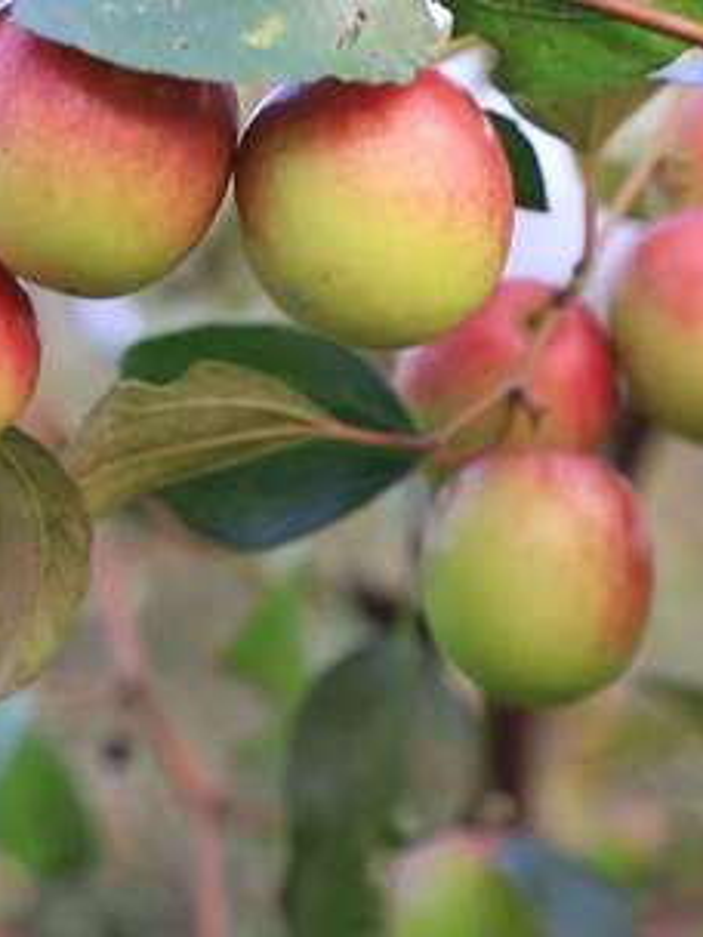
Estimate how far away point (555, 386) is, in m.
0.75
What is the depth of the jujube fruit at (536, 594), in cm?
71.8
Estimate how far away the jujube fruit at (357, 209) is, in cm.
65.3
